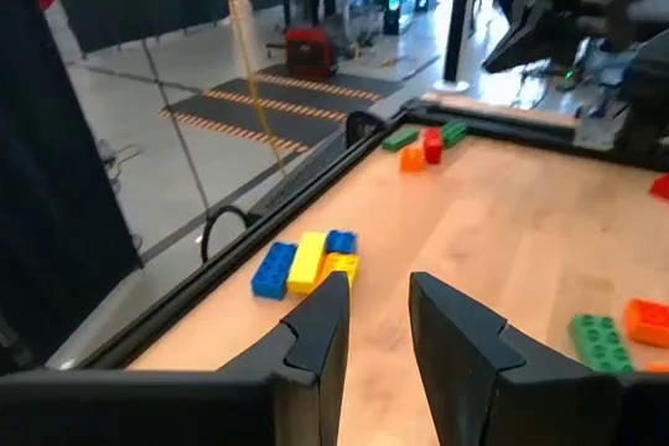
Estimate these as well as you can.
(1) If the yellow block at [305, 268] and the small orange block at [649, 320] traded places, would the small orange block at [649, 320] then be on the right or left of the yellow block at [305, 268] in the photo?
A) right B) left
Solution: B) left
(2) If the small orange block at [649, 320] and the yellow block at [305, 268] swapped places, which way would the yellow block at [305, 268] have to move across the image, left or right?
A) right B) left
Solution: A) right
